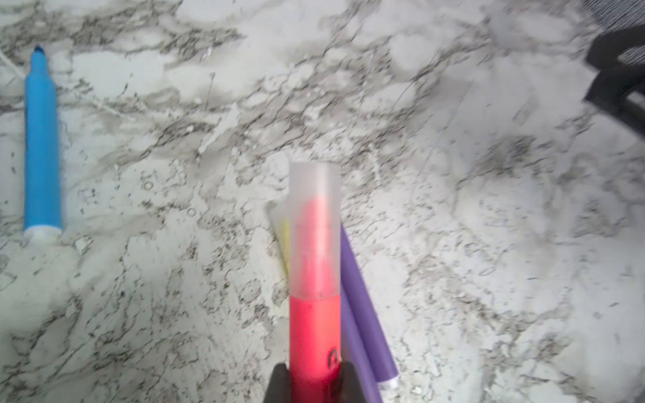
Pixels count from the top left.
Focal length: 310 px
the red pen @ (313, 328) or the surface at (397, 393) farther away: The surface at (397, 393)
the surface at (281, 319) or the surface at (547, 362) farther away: The surface at (547, 362)
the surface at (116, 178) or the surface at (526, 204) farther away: The surface at (526, 204)
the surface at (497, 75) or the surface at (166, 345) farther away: The surface at (497, 75)
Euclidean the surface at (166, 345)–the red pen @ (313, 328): 122 millimetres
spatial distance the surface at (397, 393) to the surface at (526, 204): 204 millimetres
